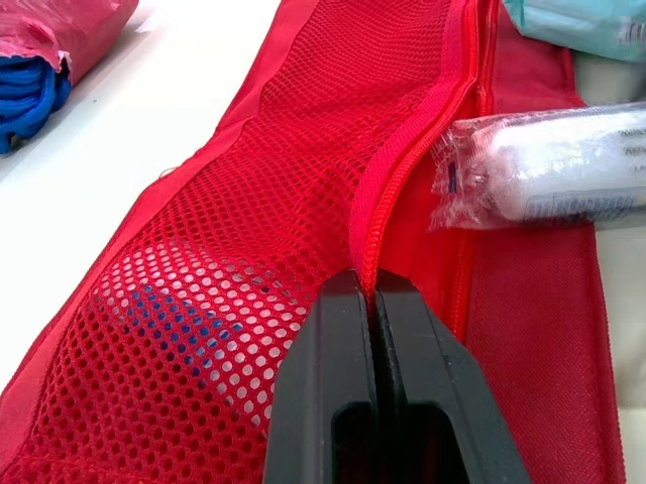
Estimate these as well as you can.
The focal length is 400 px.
**Question:** So how far away from us is the surface at (232, 397) in this picture? Answer in a sentence.
**Answer:** It's 95 millimeters away.

**Question:** So how far away from us is the surface at (487, 277) in this picture? Answer in a sentence.
**Answer:** It's 118 millimeters away.

**Question:** So how far away from us is the surface at (224, 388) in this picture? Answer in a sentence.
**Answer:** It's 96 millimeters away.

**Question:** So how far away from us is the surface at (61, 370) in this picture? Answer in a sentence.
**Answer:** It's 110 millimeters away.

